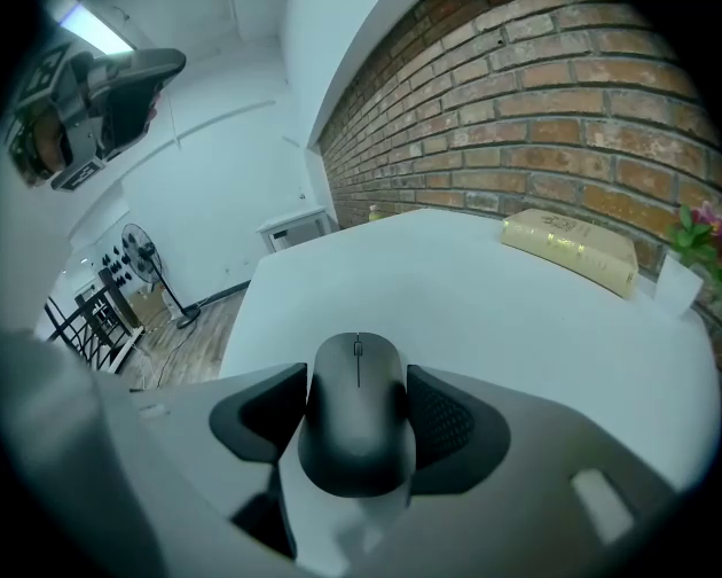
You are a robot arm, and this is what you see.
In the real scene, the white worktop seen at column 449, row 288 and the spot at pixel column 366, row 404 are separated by 0.170 m, point to point.
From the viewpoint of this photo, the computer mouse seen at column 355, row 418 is 0.069 m away.
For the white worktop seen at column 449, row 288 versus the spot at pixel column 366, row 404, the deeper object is the white worktop seen at column 449, row 288.
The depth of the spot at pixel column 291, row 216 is 1.311 m.
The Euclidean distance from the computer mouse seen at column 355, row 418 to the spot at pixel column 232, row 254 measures 2.454 m.
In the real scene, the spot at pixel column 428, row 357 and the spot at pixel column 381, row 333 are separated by 0.050 m, point to point.
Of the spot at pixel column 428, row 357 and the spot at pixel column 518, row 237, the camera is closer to the spot at pixel column 428, row 357.
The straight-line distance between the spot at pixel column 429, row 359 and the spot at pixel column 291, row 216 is 1.494 m.
